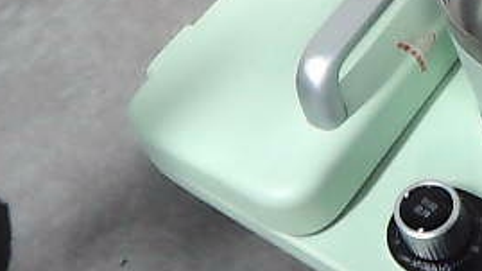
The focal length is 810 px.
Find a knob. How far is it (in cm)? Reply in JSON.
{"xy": [432, 218], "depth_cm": 38.6}
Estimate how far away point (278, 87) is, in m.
0.473
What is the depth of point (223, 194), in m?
0.460
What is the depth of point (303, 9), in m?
0.515
